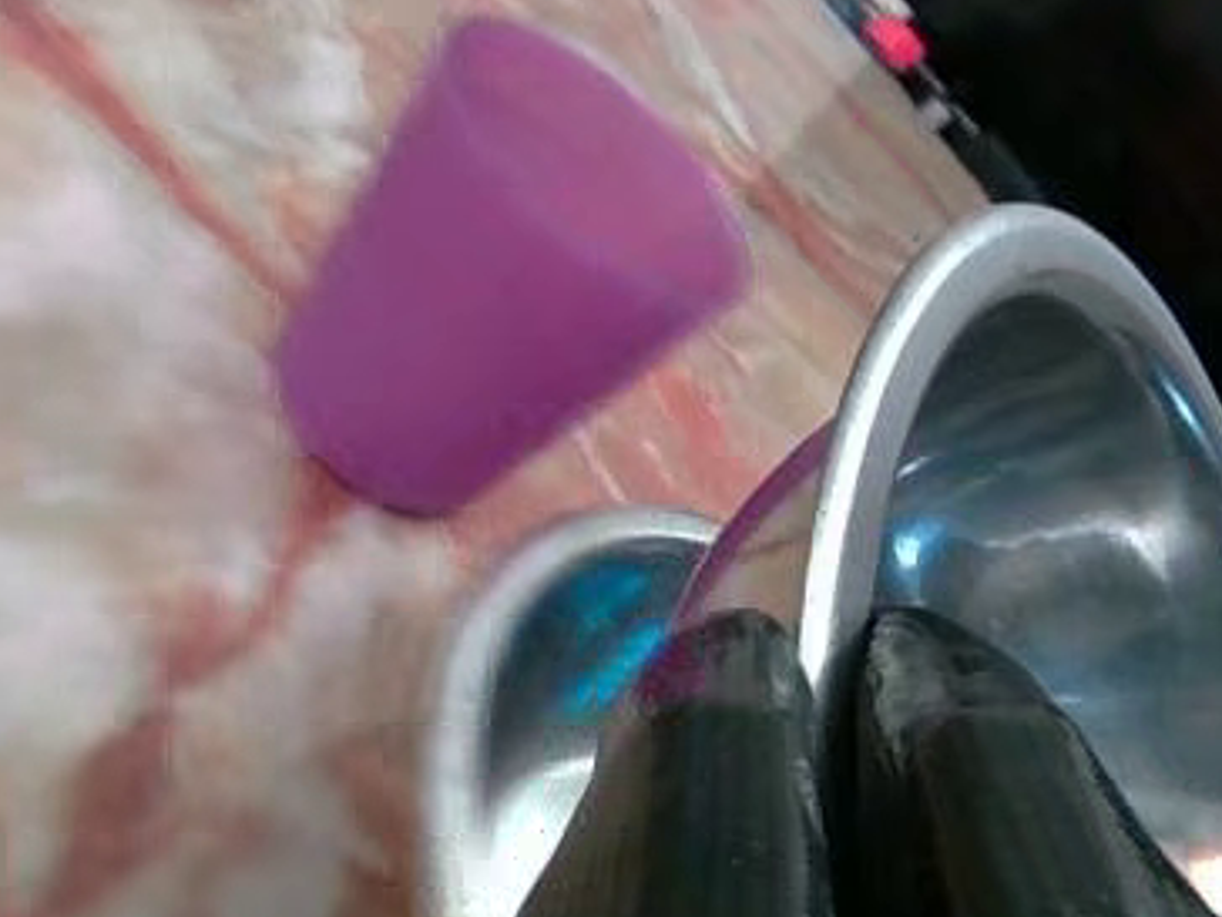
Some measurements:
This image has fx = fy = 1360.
What is the camera-relative position of the purple cup, in centimetres, with the axes x right, y down, z forward? Answer: (-3.2, -5.6, 23.4)
